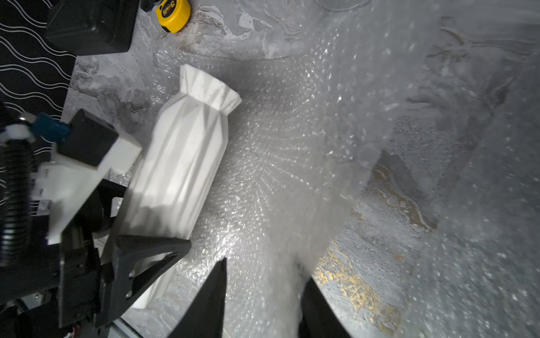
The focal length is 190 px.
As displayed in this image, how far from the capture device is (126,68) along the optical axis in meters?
0.389

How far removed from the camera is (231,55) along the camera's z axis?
0.959 feet

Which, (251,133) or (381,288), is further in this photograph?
(251,133)

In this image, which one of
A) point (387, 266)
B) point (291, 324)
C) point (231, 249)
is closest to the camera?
point (387, 266)

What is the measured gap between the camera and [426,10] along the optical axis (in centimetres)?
20.3

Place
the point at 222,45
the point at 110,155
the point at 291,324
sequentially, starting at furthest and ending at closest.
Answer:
1. the point at 222,45
2. the point at 291,324
3. the point at 110,155

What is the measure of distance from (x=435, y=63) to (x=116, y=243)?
34.7 cm

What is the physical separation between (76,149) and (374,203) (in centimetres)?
27.4

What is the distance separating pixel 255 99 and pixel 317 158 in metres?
0.116

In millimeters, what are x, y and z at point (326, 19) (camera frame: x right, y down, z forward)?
(82, -176, 242)

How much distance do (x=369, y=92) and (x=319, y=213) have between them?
141 mm

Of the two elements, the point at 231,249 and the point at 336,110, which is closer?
the point at 336,110

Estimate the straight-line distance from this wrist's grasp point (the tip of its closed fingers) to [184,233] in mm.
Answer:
143

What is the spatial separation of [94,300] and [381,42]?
0.373 meters

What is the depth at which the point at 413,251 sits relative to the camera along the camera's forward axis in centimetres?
18.4

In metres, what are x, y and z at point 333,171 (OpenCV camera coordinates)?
(0.082, 0.005, 0.219)

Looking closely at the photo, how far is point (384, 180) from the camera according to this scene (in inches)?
7.86

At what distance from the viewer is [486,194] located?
0.558ft

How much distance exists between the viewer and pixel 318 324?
61 millimetres

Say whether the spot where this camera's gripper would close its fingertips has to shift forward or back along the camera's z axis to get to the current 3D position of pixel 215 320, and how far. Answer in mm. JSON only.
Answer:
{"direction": "back", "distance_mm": 17}

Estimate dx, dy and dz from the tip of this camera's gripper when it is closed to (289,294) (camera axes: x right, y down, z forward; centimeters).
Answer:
(3.1, 8.9, 12.7)

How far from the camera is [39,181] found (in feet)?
0.470

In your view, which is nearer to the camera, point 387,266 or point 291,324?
point 387,266

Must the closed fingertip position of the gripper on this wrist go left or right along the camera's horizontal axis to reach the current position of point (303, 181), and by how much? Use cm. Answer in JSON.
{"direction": "right", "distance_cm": 4.9}

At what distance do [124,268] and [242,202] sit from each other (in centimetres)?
13.6

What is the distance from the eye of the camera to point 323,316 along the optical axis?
0.063 metres

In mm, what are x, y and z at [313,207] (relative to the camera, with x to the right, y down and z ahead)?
(60, 45, 223)
